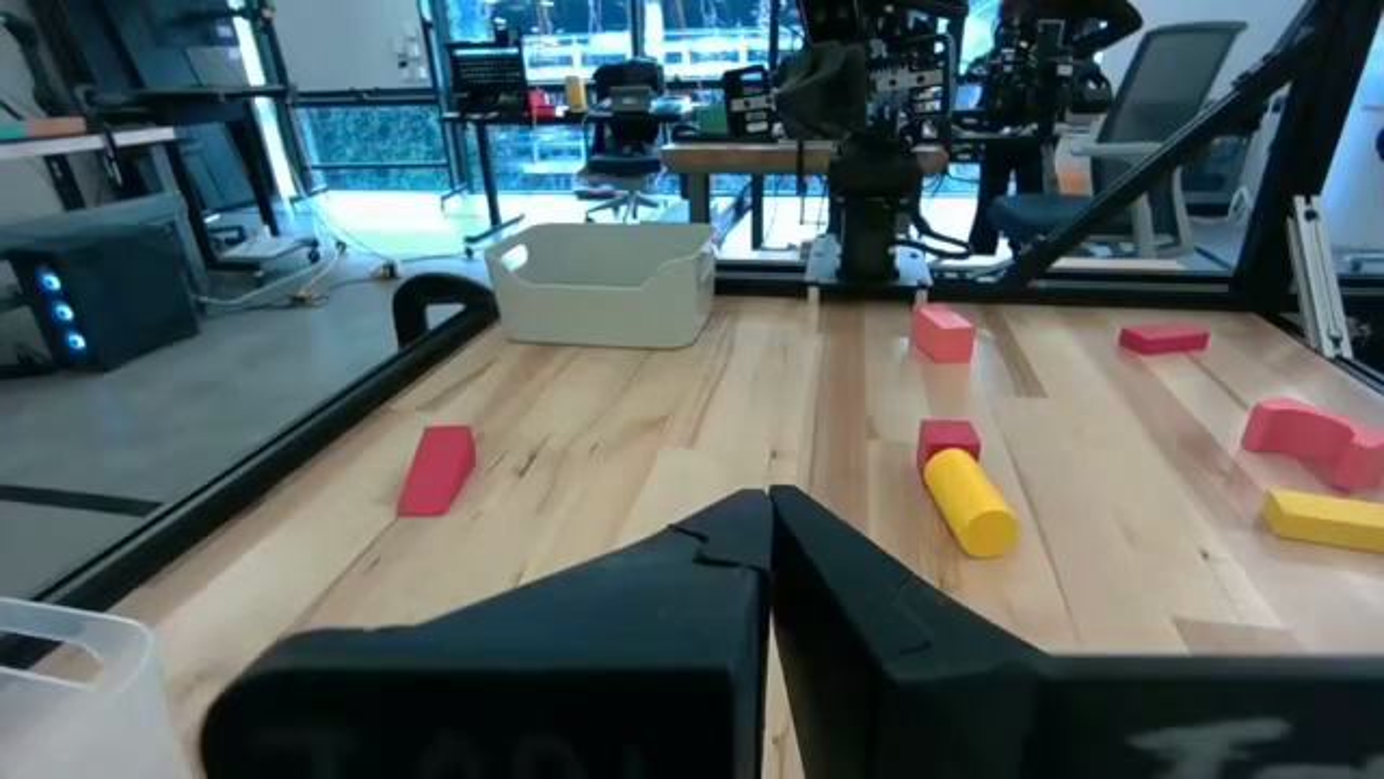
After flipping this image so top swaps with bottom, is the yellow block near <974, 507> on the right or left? Right
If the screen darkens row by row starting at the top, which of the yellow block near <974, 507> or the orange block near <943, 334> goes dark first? The orange block
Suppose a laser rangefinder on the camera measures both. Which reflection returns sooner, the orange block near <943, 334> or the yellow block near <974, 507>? The yellow block
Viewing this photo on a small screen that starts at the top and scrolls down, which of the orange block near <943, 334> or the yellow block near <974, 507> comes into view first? The orange block
